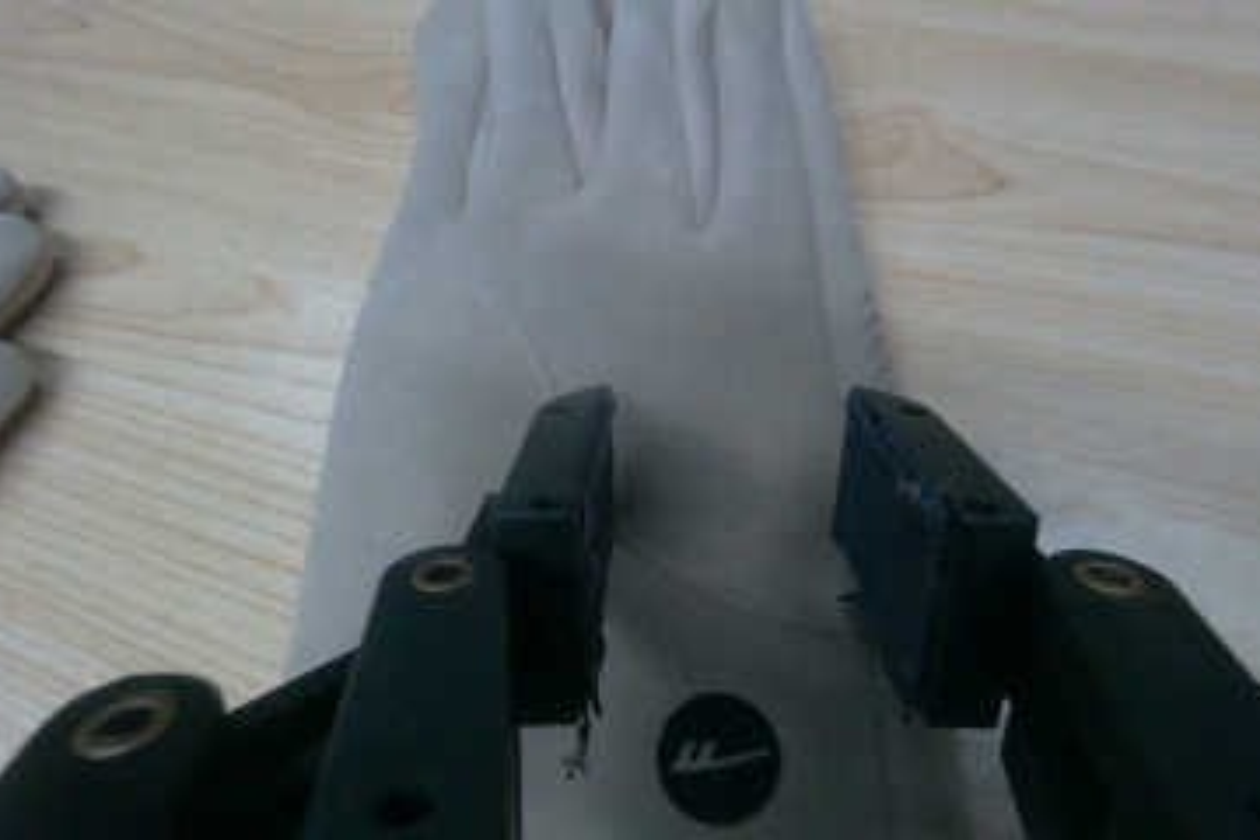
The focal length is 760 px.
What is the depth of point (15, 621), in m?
0.123
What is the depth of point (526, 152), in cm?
14.7
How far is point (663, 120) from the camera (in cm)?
15.1
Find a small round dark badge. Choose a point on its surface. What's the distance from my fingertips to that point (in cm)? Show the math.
Where the fingertips would meet: at (713, 463), depth ≈ 11.2 cm
Small round dark badge: at (719, 740), depth ≈ 8.6 cm
Forward = object depth - fingertip depth = 8.6 - 11.2 = -2.6 cm
Right of the fingertips ≈ -0.1 cm
Down from the fingertips ≈ 3.0 cm
Distance = √(forward² + right² + down²) = √((-2.6)² + (-0.1)² + 3.0²) = 4.0 cm
